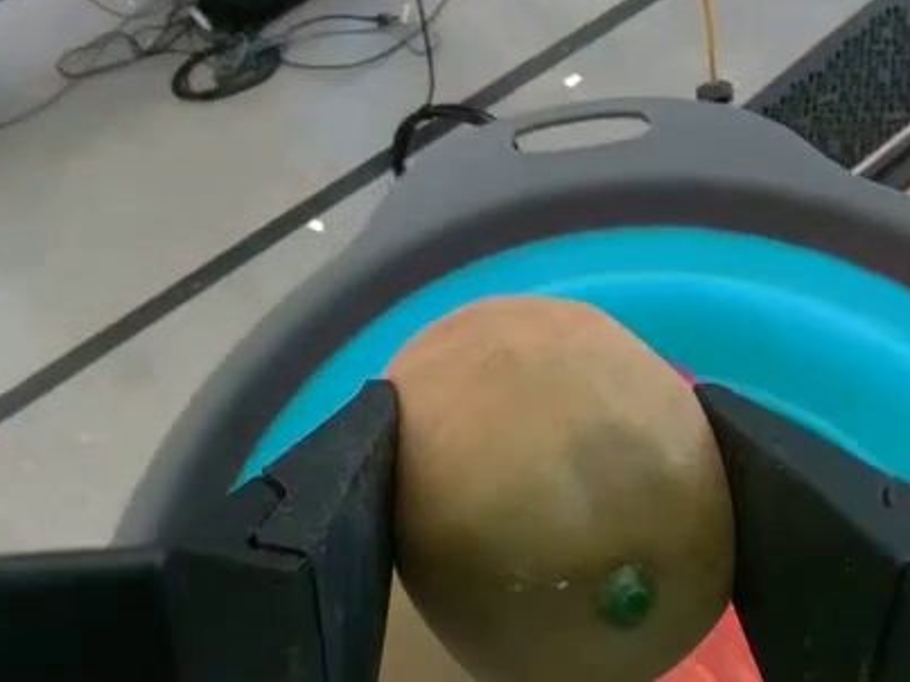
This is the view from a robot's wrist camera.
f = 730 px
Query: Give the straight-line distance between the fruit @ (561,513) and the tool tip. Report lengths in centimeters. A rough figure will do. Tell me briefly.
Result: Measured from the fingertips, the fruit @ (561,513) is 3cm away.
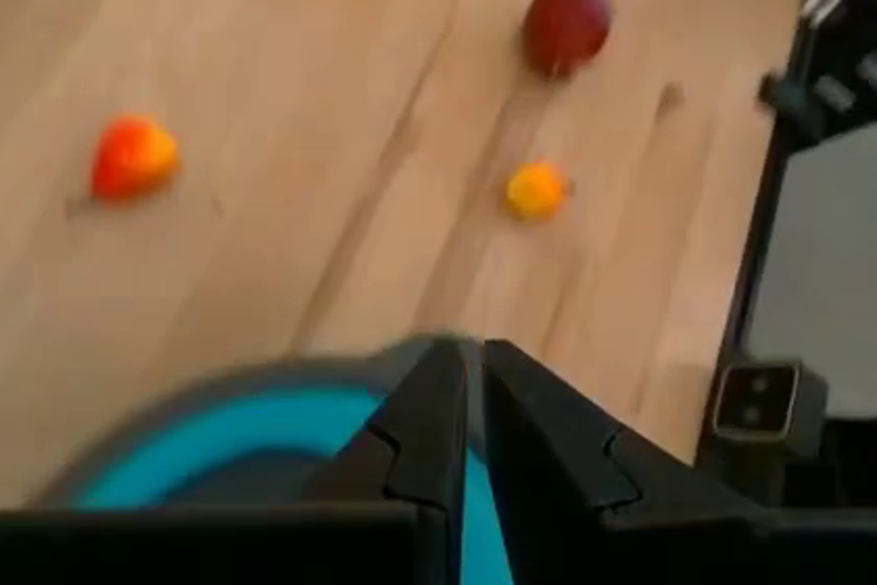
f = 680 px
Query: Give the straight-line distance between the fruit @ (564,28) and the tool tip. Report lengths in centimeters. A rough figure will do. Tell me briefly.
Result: Measured from the fingertips, the fruit @ (564,28) is 29cm away.
